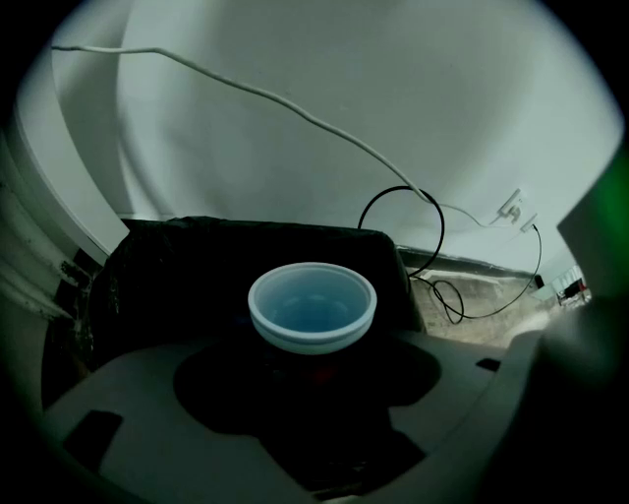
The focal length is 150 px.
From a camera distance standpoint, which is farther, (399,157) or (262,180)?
(262,180)

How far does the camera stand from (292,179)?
0.829 ft

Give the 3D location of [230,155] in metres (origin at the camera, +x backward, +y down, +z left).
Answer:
(-0.209, -0.167, 0.146)

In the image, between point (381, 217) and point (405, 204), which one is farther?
point (381, 217)

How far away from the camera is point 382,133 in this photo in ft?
0.580

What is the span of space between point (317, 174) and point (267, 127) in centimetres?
11.2

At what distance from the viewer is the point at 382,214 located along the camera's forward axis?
307 millimetres

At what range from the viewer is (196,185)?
0.251m

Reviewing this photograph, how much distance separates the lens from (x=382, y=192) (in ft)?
0.866

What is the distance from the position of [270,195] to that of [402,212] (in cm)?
28.6

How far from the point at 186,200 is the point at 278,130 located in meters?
0.277

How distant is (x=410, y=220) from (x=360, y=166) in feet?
0.622

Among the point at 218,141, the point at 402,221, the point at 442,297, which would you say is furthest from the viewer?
the point at 442,297

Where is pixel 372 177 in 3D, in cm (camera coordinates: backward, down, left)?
(-24.1, -13.3, -10.5)

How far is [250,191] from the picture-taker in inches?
10.66

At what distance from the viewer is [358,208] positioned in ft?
0.980

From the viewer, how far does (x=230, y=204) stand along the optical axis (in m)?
0.295

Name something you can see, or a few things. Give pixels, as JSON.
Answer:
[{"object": "black trash bin", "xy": [187, 271]}, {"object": "paper cup", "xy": [313, 307]}, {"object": "white cable", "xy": [295, 108]}, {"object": "black looped cable", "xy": [403, 221]}]
